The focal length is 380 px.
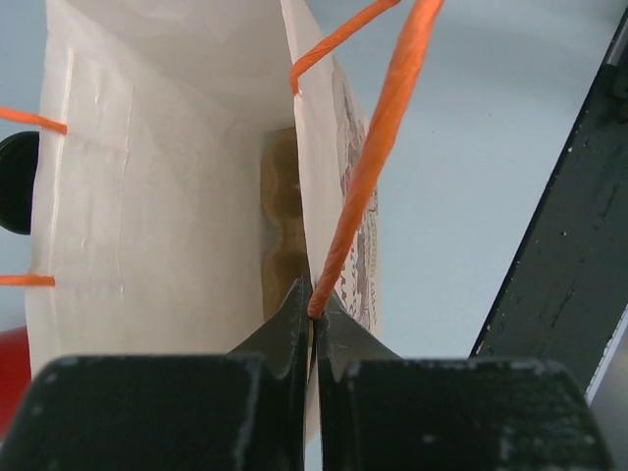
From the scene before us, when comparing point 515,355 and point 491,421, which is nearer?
point 491,421

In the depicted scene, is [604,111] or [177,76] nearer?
[177,76]

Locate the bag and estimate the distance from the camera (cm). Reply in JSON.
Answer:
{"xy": [158, 196], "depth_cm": 28.4}

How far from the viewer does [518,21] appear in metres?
0.416

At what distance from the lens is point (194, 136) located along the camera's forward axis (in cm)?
30.9

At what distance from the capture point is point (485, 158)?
0.419 meters

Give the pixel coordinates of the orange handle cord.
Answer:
[378,147]

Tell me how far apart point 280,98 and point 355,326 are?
0.269m

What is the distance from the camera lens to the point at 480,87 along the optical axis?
0.420 meters

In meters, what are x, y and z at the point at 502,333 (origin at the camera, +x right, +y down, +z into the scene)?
(0.201, 0.103, 0.414)

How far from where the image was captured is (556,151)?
1.350 ft

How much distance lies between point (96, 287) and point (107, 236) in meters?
0.034

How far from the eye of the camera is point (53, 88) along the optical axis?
21.5 cm

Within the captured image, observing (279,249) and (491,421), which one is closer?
(491,421)

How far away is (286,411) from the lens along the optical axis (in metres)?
0.052

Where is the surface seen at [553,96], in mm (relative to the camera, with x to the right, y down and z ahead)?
(257, -154, 412)

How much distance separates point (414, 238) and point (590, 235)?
0.606ft

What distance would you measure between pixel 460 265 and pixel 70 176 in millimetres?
369

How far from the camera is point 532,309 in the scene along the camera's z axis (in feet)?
1.346
